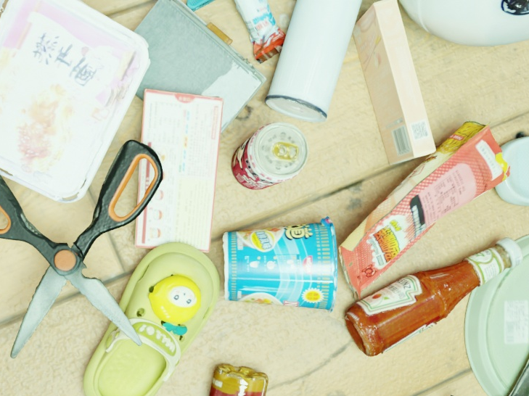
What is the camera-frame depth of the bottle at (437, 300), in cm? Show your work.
Edge pixels: (351, 336), (518, 246)
Physical span parallel to the image plane ≈ 20.8 cm
Apparent span = √((518 − 351)² + (336 − 246)²) = 190 px
Focal length ≈ 670 px
Depth = focal length × physical span / apparent span = 670 × 20.8 / 190 = 73.3 cm
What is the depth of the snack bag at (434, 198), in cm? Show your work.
Edge pixels: (342, 268), (497, 142)
Physical span parallel to the image plane ≈ 20.9 cm
Apparent span = √((497 − 342)² + (268 − 142)²) = 200 px
Depth = focal length × physical span / apparent span = 670 × 20.9 / 200 = 70.0 cm
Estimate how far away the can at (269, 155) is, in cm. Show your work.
Edge pixels: (232, 156), (307, 155)
Physical span parallel to the image plane ≈ 7.3 cm
Apparent span = √((307 − 232)² + (156 − 155)²) = 75 px
Depth = focal length × physical span / apparent span = 670 × 7.3 / 75 = 65.2 cm
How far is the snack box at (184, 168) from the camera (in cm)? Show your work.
Edge pixels: (184, 93), (172, 241)
Physical span parallel to the image plane ≈ 14.9 cm
Apparent span = √((184 − 172)² + (241 − 93)²) = 148 px
Depth = focal length × physical span / apparent span = 670 × 14.9 / 148 = 67.5 cm
